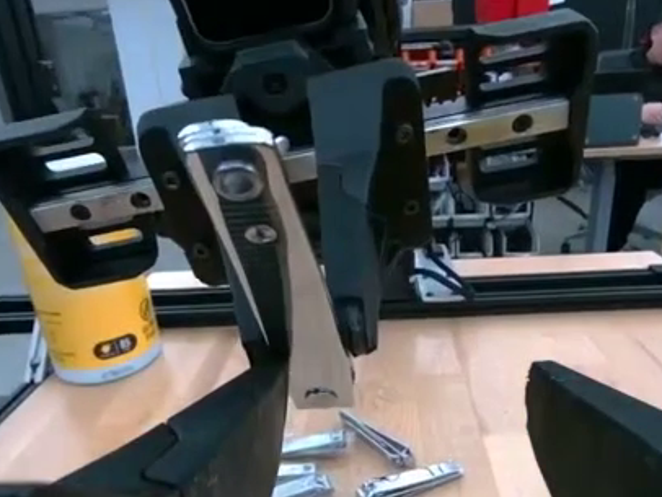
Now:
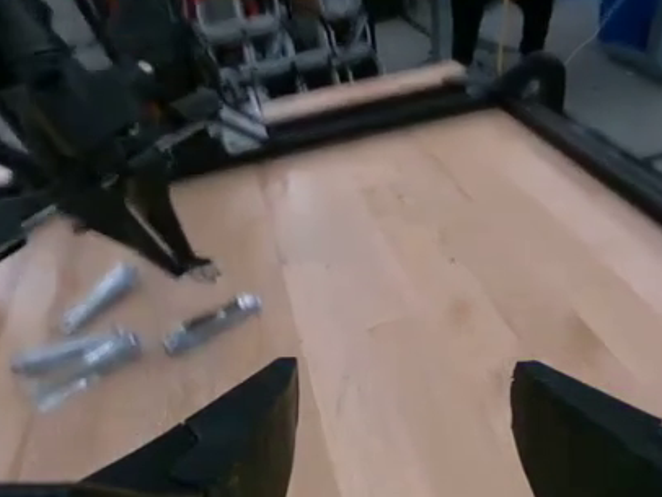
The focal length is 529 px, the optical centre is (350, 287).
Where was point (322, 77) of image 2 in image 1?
[475, 236]
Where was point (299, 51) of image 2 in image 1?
[458, 211]
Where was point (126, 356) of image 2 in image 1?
[317, 496]
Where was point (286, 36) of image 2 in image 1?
[449, 197]
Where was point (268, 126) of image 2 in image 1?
[462, 281]
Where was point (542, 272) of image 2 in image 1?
out of view
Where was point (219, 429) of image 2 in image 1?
on the gripper
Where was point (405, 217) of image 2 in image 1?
hidden
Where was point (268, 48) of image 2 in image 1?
[430, 204]
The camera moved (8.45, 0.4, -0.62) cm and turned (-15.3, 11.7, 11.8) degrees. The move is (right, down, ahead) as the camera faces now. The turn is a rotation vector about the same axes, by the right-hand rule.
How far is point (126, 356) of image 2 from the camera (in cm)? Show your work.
In image 1: (317, 496)
Lens distortion: small
Without the rotation = (317, 496) rotated by (15.3, -11.7, -11.8) degrees = (240, 362)
Parallax in x = 240 - 126 = 114 px
Pixels from centre = 240 - 350 = -110 px
Depth = (focal length * move right - pixels from centre * move ahead) / parallax = (529 * 8.45 - (-110) * (-0.62)) / 114 = (4470.05 - 68.2) / 114 = 4401.85 / 114 = 38.6 cm
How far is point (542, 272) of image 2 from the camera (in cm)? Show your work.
In image 1: out of view, so can't triangulate
Depth by eye ~ 39.9 cm
